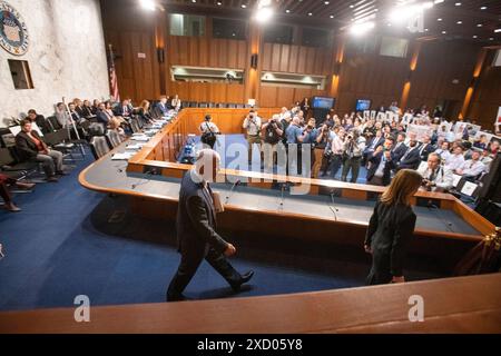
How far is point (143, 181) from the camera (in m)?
3.973
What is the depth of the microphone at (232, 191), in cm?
404.3
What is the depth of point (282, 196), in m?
3.809
